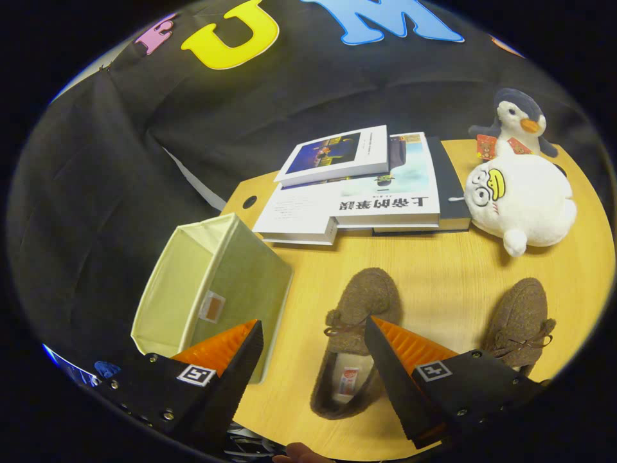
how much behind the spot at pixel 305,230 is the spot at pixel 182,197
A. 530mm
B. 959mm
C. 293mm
A

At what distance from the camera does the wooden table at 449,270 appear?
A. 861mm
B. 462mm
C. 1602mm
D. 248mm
D

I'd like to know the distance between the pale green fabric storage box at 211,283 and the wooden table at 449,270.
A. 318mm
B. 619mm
A

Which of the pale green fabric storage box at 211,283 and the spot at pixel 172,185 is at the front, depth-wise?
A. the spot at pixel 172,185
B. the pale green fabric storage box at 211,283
B

